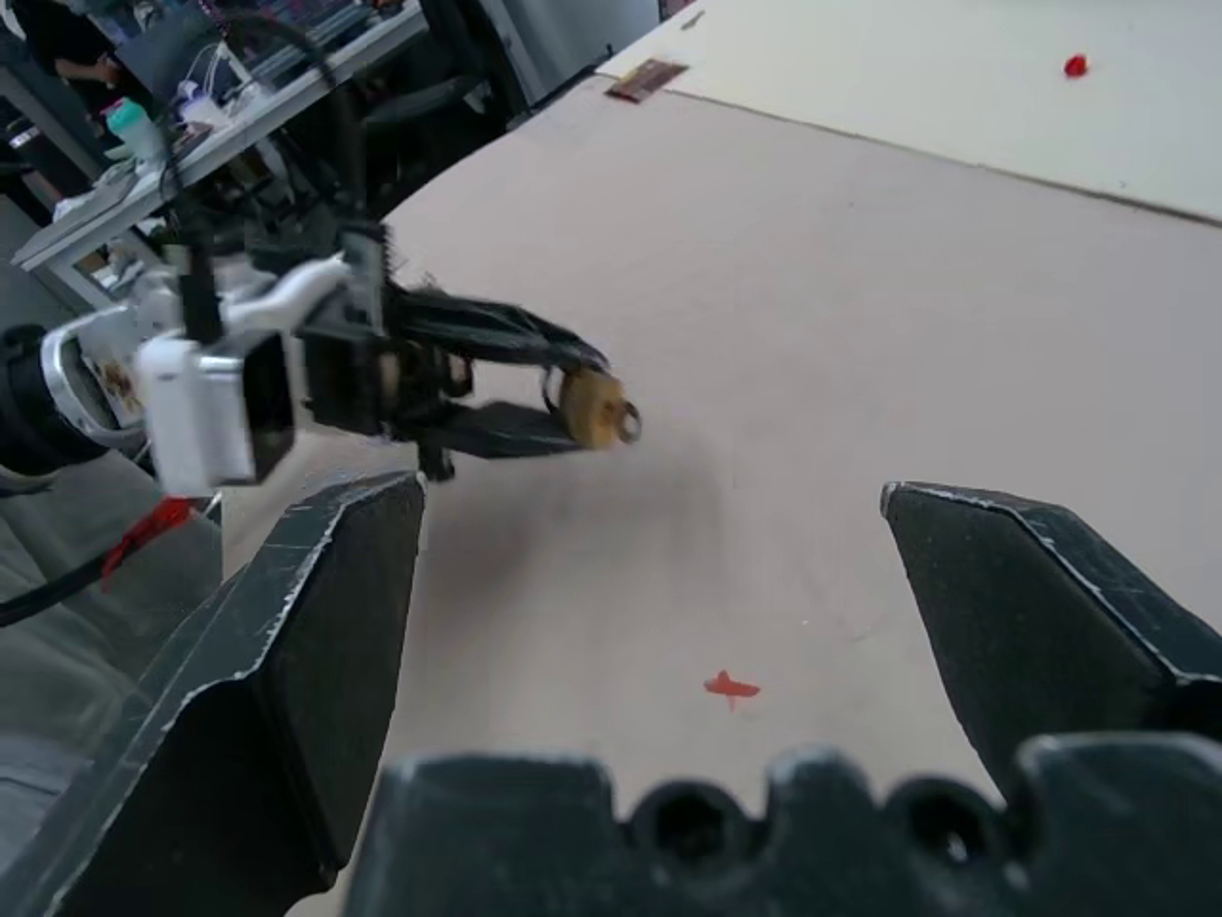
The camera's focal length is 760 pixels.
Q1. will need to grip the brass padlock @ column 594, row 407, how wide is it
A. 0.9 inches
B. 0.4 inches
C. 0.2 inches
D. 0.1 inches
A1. A

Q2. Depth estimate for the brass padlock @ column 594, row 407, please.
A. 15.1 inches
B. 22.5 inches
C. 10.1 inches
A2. C

